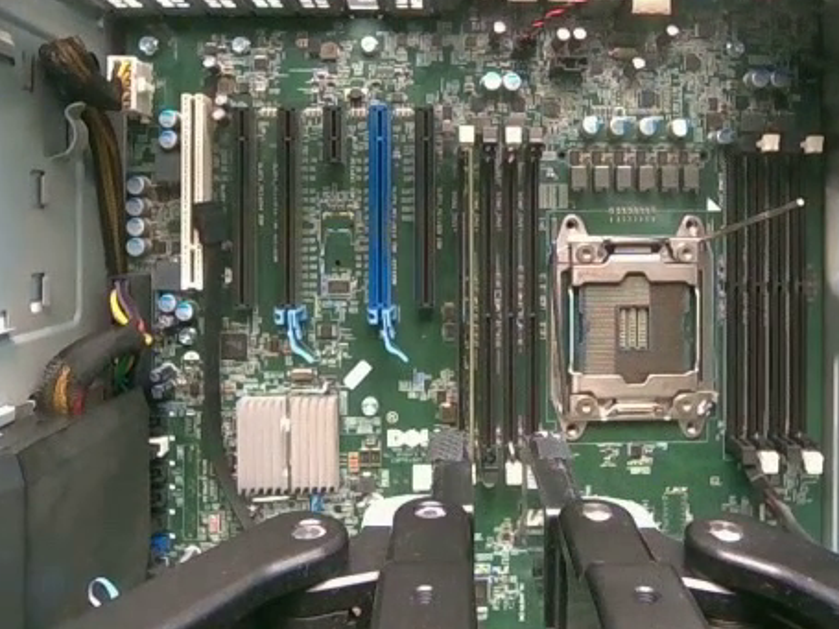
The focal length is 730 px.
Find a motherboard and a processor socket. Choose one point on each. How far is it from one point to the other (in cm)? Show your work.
Motherboard: pixel (480, 203), depth ~ 33.3 cm
Processor socket: pixel (631, 296), depth ~ 33.4 cm
Difference in the image plane ~ 8.1 cm
Depth difference = 33.4 - 33.3 = 0.1 cm
Total distance = sqrt(difference in the image plane**2 + depth difference**2) = sqrt(8.1**2 + 0.1**2) = 8.1 cm
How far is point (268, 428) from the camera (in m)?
0.321
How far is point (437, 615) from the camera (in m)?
0.078
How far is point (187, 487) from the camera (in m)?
0.329
